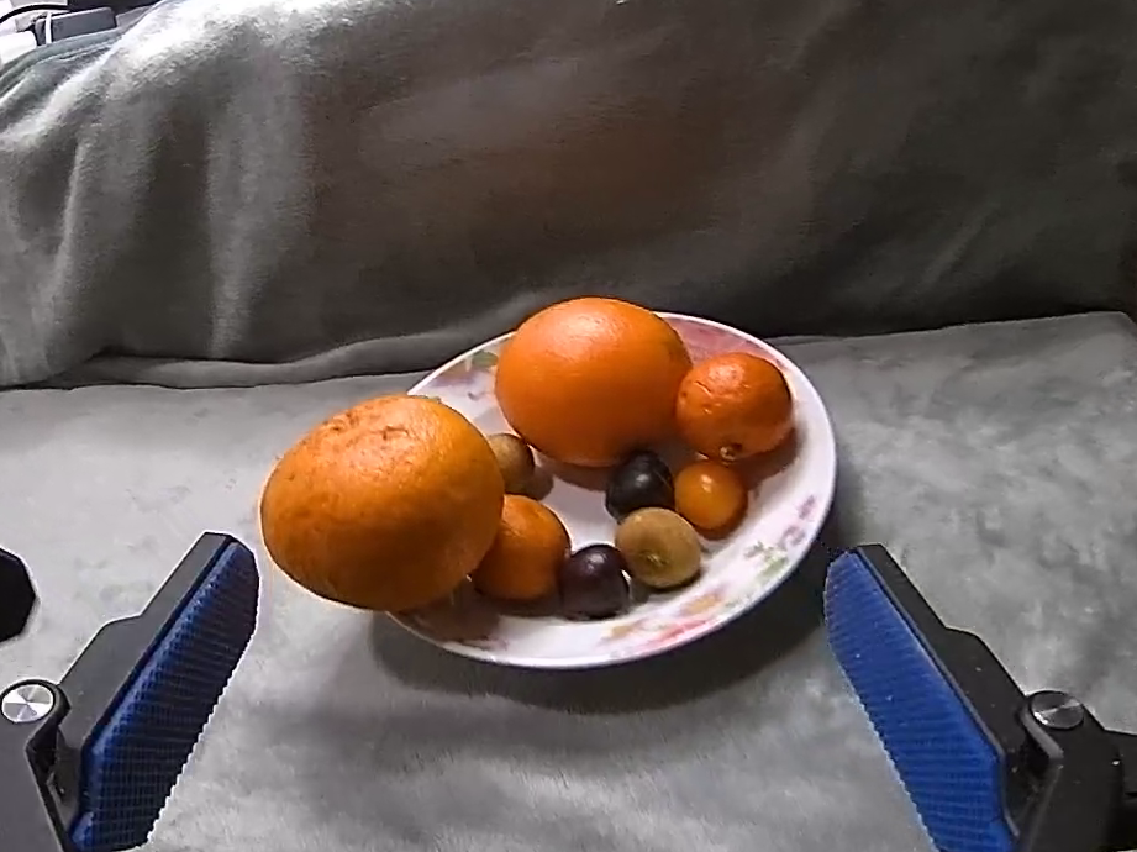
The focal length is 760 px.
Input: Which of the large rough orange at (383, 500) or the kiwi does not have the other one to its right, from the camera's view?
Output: the kiwi
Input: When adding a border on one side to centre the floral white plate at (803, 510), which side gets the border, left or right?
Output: right
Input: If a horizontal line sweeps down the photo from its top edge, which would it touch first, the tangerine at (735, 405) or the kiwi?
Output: the tangerine
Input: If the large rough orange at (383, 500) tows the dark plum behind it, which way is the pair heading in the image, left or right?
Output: left
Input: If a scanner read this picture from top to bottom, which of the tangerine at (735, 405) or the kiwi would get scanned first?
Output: the tangerine
